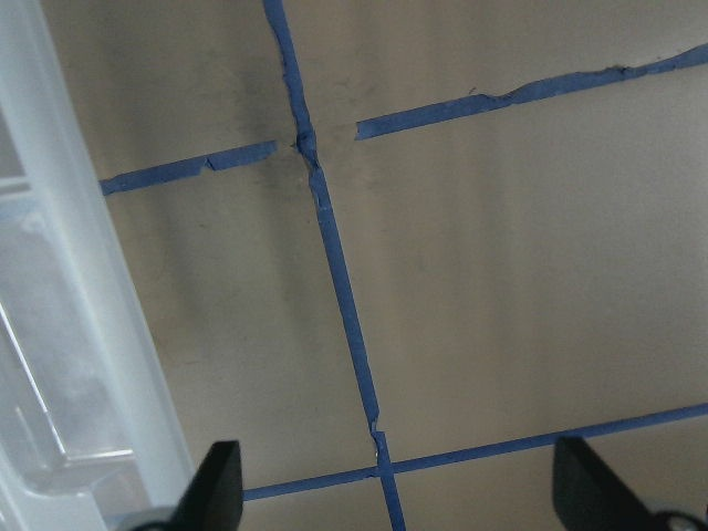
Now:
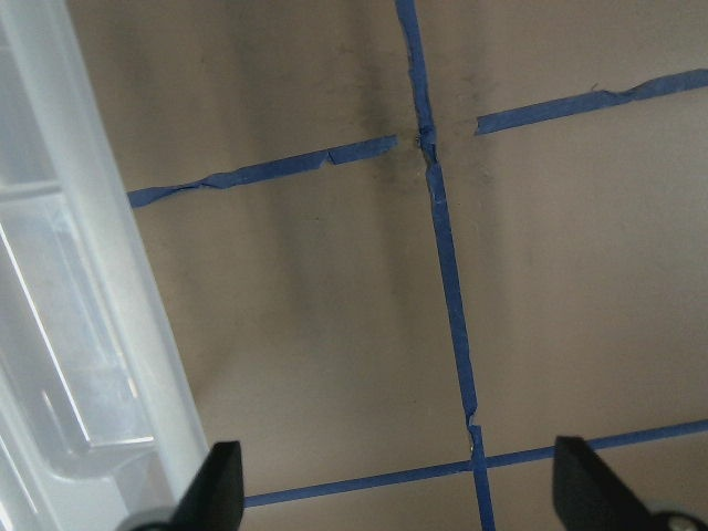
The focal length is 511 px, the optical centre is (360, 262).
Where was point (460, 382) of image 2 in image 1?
[360, 388]
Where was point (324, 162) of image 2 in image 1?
[204, 168]
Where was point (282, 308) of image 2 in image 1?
[173, 316]
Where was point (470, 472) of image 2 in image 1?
[377, 478]
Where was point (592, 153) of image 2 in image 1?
[475, 157]
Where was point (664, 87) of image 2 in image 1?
[543, 91]
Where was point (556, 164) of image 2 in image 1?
[440, 168]
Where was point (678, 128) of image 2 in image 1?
[560, 132]
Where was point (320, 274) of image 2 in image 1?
[208, 282]
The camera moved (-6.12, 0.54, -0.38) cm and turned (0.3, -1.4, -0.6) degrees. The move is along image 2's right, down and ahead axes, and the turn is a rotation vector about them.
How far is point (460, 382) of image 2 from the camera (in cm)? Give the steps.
Same point in image 1: (360, 388)
Lens distortion: small
Corrected for the turn = (360, 388) rotated by (-0.3, 1.4, 0.6) degrees = (371, 391)
Parallax in x = 371 - 460 = -89 px
Pixels from centre = 371 - 360 = 11 px
Depth = (focal length * move right - pixels from centre * move ahead) / parallax = (511 * (-6.12) - 11 * (-0.38)) / (-89) = (-3127.32 - (-4.18)) / (-89) = -3123.14 / (-89) = 35.1 cm
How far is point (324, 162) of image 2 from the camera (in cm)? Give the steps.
Same point in image 1: (204, 168)
Lens distortion: small
Corrected for the turn = (204, 168) rotated by (-0.3, 1.4, 0.6) degrees = (219, 170)
Parallax in x = 219 - 324 = -105 px
Pixels from centre = 219 - 360 = -141 px
Depth = (focal length * move right - pixels from centre * move ahead) / parallax = (511 * (-6.12) - (-141) * (-0.38)) / (-105) = (-3127.32 - 53.58) / (-105) = -3180.9 / (-105) = 30.3 cm
